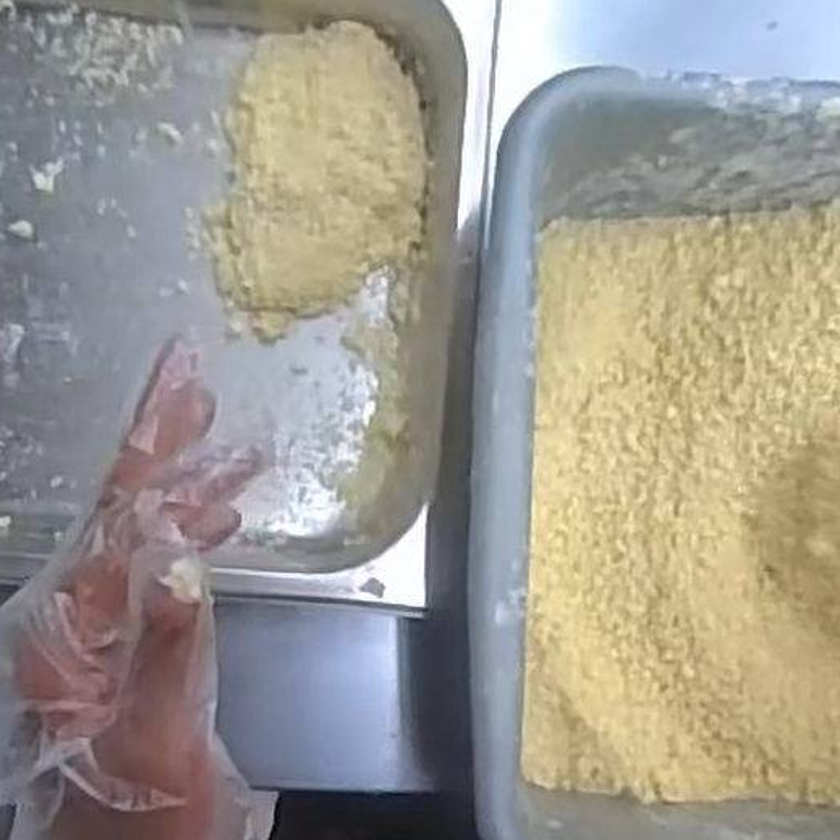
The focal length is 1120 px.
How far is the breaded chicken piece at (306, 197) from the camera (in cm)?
58.3
